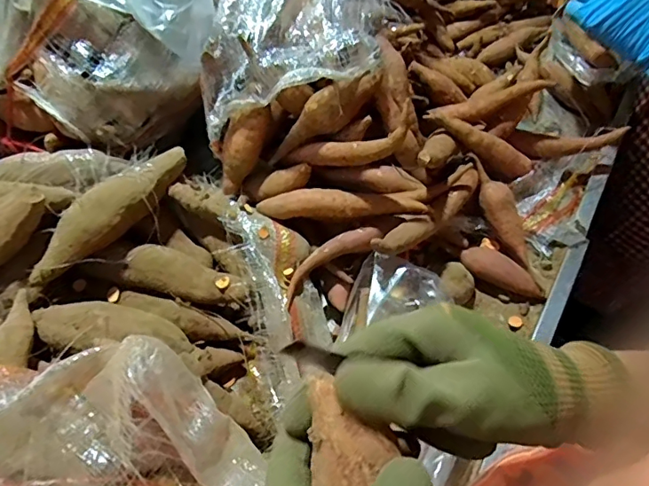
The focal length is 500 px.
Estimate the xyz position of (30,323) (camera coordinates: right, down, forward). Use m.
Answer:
(-0.263, 0.072, 0.450)

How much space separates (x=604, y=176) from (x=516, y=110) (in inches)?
5.51

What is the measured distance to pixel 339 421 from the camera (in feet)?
0.784

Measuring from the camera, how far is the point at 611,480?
0.218m

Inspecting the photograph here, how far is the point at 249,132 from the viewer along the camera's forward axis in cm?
52.5

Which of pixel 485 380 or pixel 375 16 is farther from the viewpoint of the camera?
pixel 375 16

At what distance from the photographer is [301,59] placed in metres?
0.491

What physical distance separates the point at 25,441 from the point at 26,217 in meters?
0.213

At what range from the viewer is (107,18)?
1.714 feet

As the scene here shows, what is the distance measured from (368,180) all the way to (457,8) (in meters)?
0.335

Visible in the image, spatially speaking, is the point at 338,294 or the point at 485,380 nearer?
the point at 485,380

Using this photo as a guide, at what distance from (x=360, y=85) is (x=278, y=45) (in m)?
0.091

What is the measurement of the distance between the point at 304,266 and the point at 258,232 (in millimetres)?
61

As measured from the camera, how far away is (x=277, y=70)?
493 mm

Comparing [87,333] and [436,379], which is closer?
[436,379]

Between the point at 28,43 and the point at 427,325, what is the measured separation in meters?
0.513

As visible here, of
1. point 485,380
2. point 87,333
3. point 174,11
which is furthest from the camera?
point 174,11

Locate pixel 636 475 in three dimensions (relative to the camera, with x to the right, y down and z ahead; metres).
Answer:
(0.135, 0.101, 0.214)

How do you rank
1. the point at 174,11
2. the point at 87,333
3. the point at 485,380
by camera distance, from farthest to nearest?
the point at 174,11
the point at 87,333
the point at 485,380

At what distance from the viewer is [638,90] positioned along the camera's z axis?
2.036 feet

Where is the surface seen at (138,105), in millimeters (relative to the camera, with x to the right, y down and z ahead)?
(-204, -150, 548)

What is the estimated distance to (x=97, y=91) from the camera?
0.509 metres

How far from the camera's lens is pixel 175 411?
403mm
